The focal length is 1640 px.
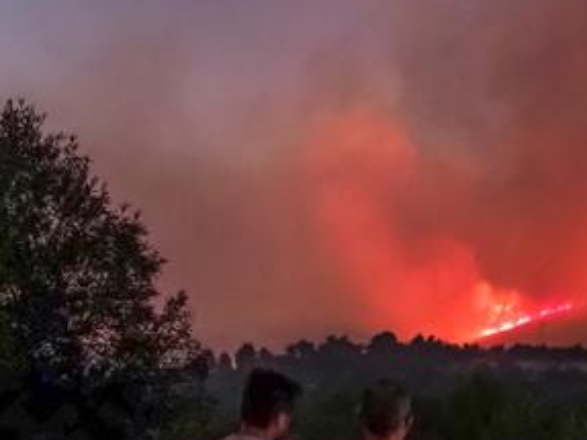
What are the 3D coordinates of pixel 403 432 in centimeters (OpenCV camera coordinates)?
(58, 112, 859)

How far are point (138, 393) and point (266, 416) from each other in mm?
18974

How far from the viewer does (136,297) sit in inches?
1120

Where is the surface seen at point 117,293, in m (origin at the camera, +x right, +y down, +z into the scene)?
(-2.97, 1.25, 28.23)

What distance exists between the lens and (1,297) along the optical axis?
85.4 feet

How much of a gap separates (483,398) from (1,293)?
158 ft

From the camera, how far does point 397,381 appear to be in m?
8.84

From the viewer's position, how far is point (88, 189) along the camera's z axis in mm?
28592

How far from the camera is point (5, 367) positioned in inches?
1011

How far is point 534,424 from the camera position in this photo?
158ft

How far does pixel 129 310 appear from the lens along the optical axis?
28.3 m

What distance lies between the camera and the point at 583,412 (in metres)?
49.6

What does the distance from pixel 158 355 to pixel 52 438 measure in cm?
270

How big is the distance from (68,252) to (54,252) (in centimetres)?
26

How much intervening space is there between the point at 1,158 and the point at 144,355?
422 centimetres

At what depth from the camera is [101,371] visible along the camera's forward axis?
2775cm

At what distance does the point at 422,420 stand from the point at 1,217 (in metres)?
40.7

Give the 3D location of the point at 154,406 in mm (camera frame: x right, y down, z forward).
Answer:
(-2325, 3138, 27959)
